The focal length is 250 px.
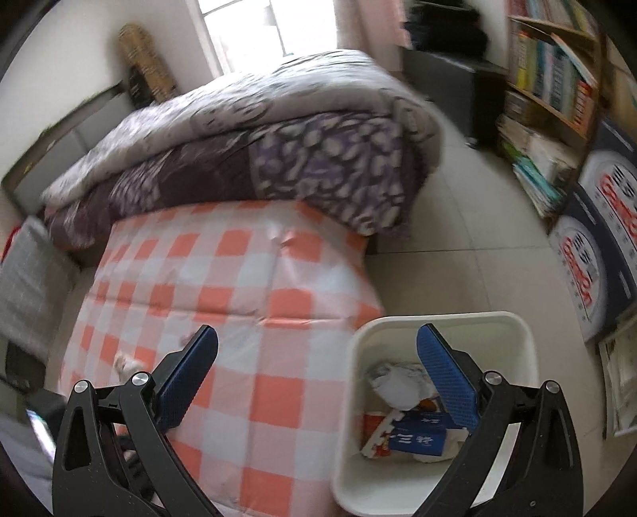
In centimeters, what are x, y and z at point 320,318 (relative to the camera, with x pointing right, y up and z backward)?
(0.2, -6.5, -27.3)

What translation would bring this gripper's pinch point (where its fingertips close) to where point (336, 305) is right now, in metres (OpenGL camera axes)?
(0.019, -0.016, -0.154)

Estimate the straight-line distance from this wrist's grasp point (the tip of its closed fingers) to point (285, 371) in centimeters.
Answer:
14.4

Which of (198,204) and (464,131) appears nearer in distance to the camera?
(198,204)

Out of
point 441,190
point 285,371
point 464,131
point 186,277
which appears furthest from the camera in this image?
point 464,131

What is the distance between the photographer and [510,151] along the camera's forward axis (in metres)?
0.688

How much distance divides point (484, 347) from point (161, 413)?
33.7 cm

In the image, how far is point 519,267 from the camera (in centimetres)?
50.8

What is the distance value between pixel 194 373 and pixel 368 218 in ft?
1.201

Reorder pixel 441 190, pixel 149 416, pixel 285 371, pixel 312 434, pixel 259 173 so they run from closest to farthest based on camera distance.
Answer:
pixel 149 416, pixel 312 434, pixel 285 371, pixel 259 173, pixel 441 190

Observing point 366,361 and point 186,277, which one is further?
point 186,277

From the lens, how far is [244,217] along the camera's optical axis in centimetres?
41.2

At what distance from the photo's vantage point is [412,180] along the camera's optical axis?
1.432ft

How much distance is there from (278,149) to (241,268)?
22.3cm

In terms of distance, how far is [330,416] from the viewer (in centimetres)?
20.6

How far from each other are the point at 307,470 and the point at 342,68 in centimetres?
76.0

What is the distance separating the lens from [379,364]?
1.113 feet

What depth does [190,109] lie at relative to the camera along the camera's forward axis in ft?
1.599

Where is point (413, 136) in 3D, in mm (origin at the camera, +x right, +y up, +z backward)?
(186, 244, -412)

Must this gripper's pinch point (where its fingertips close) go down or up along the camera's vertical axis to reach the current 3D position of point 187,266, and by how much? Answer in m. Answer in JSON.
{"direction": "up", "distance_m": 0.028}

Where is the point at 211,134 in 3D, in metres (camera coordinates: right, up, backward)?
(-0.243, 0.286, -0.463)

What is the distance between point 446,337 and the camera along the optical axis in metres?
0.251

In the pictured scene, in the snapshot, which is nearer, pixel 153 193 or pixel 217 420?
pixel 217 420

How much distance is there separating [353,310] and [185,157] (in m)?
0.479

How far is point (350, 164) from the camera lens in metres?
0.381

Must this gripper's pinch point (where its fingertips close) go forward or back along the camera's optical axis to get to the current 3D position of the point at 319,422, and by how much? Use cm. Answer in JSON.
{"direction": "forward", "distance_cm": 7.5}

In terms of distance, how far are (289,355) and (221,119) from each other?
48.8 centimetres
